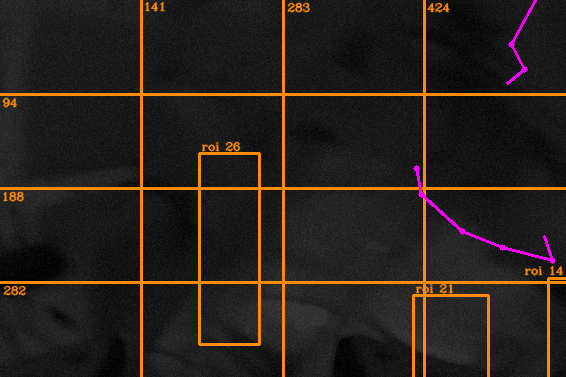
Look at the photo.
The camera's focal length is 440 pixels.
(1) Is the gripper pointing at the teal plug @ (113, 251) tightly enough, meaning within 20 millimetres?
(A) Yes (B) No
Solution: B
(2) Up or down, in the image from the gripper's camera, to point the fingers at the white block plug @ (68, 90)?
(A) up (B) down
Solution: A
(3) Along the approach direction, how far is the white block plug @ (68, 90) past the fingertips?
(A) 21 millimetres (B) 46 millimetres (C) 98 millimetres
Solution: B
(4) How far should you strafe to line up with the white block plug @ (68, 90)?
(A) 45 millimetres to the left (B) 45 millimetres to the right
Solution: A
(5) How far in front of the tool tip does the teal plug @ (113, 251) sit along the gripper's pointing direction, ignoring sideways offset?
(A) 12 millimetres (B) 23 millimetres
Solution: B
